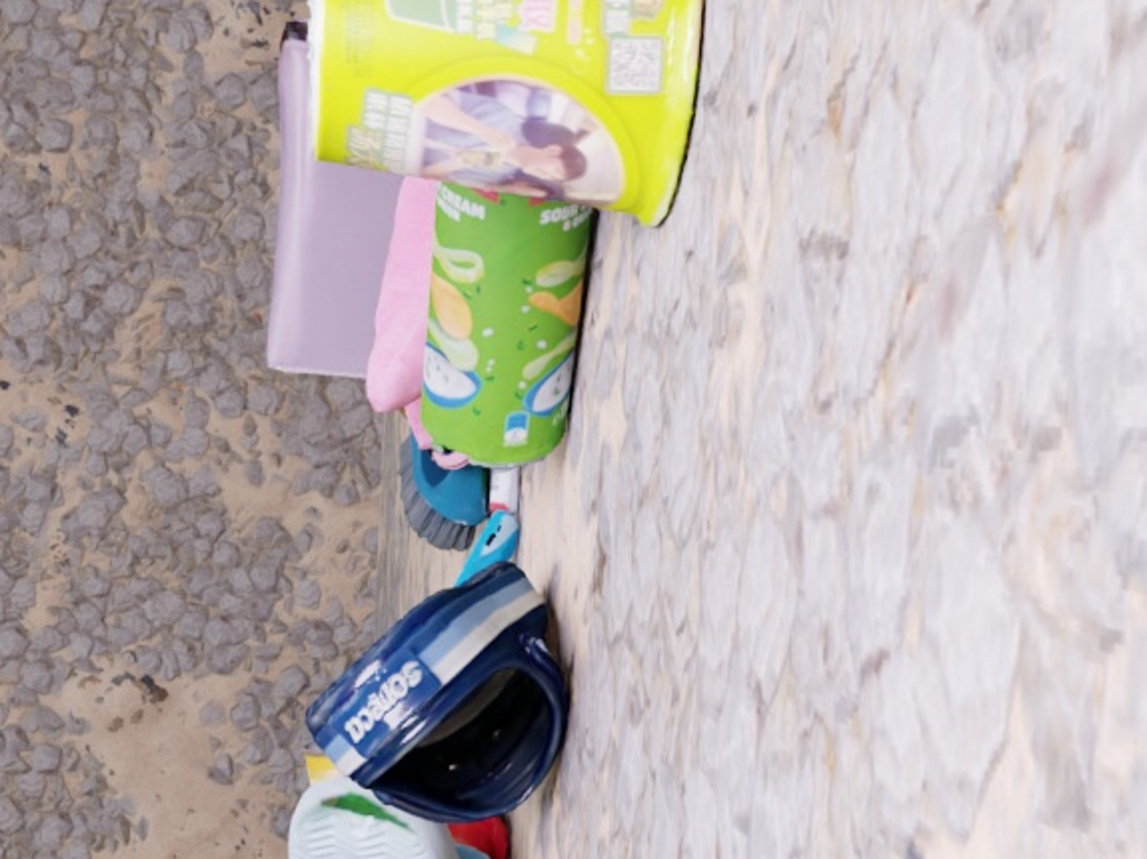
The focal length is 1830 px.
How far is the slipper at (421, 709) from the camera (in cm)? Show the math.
Edges: (341, 772), (542, 592)
True size across the view ≈ 12.0 cm
Apparent size = √((542 - 341)² + (772 - 592)²) = 270 px
Distance from the camera = focal length · true size / apparent size = 1830 · 12.0 / 270 = 81.3 cm
